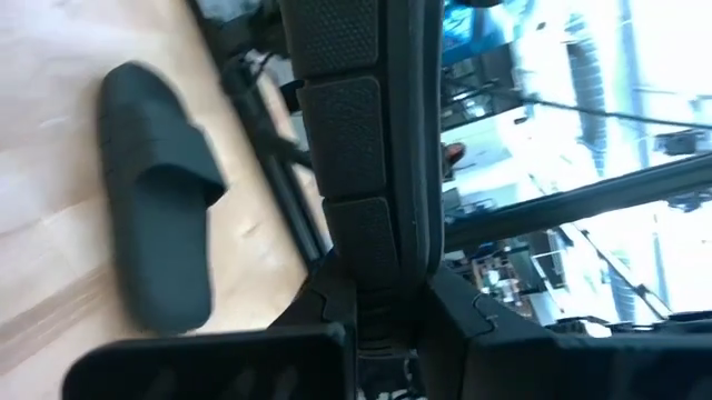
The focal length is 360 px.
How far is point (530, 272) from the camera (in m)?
3.937
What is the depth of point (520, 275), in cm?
396.7
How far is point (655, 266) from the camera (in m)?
3.416
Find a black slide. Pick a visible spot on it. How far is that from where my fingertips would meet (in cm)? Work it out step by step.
Where the fingertips would meet: pixel (392, 266), depth ≈ 11.0 cm
Black slide: pixel (161, 173), depth ≈ 29.0 cm
Forward = object depth - fingertip depth = 29.0 - 11.0 = 18.0 cm
Right of the fingertips ≈ -17.0 cm
Down from the fingertips ≈ -4.3 cm
Distance = √(forward² + right² + down²) = √(18.0² + (-17.0)² + (-4.3)²) = 25.1 cm
